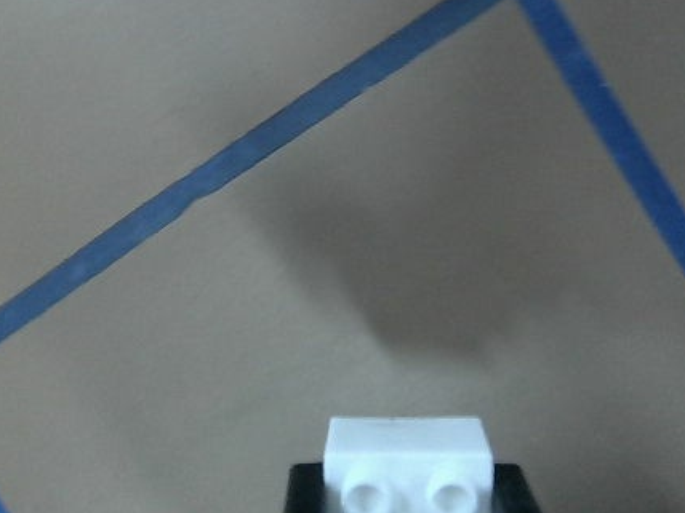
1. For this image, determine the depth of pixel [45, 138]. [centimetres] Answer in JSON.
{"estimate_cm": 24.9}
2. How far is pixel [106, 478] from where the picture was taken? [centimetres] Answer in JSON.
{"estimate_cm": 26.0}
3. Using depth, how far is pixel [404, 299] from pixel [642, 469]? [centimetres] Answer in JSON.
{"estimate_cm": 9.1}
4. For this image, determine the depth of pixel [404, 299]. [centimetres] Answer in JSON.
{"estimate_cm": 23.7}
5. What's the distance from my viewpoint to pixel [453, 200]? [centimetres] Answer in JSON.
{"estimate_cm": 23.1}
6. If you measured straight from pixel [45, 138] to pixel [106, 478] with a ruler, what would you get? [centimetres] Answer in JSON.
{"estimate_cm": 11.8}
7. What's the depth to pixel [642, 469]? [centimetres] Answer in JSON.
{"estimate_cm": 23.2}
